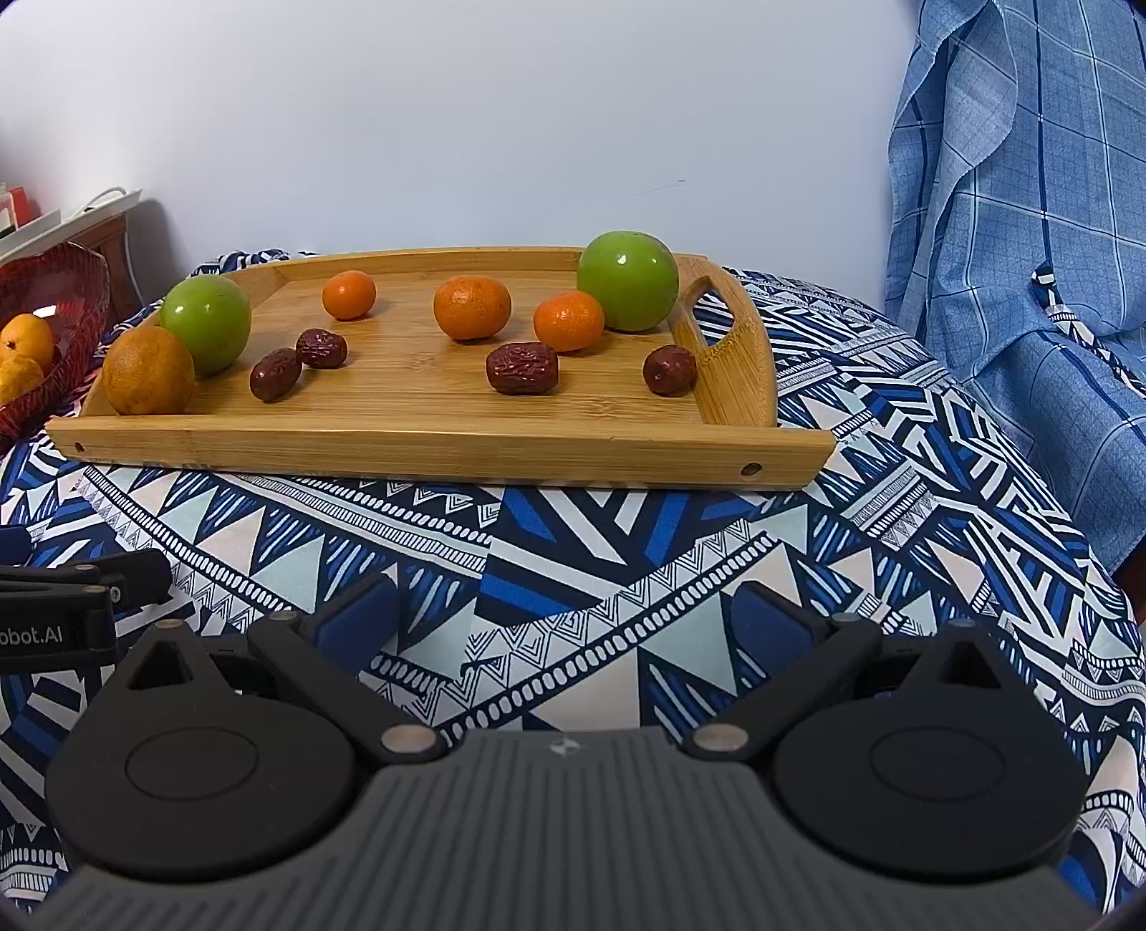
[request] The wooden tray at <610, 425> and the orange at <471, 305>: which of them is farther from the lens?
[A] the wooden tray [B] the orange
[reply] [B]
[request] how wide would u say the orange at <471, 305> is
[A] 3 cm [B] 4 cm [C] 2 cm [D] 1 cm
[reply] [B]
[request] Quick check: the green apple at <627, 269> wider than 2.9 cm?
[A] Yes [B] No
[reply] [A]
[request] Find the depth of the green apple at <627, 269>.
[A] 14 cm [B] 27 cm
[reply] [B]
